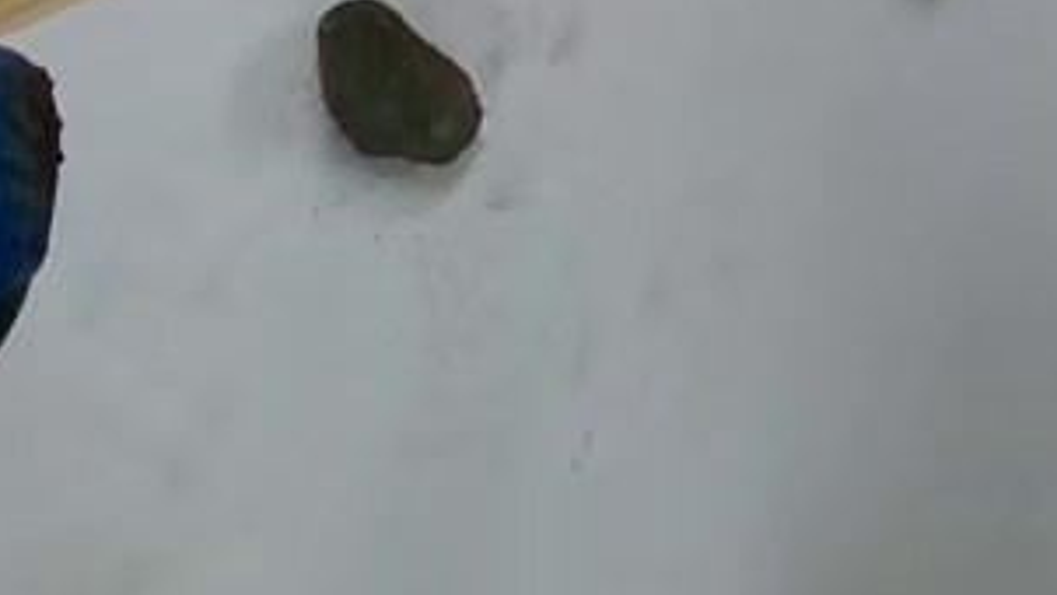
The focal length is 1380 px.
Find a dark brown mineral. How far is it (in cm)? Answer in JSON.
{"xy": [404, 103], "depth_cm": 20.8}
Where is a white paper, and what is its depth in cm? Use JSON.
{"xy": [733, 512], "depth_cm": 22.1}
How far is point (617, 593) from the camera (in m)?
0.216
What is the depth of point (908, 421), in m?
0.228
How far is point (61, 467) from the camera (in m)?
0.206
